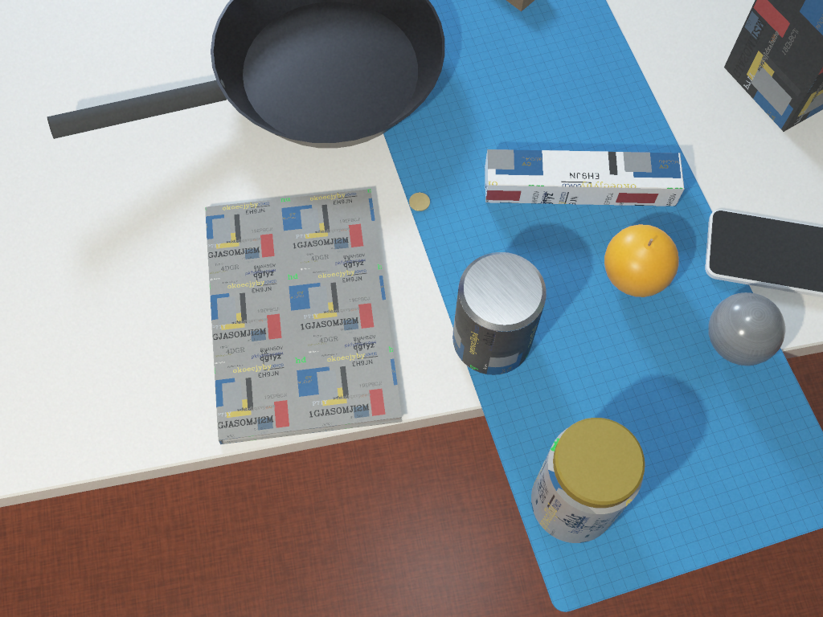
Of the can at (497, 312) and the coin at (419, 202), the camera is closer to the can.
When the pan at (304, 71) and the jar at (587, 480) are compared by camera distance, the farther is the pan.
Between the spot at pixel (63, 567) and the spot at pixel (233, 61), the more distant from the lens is the spot at pixel (63, 567).
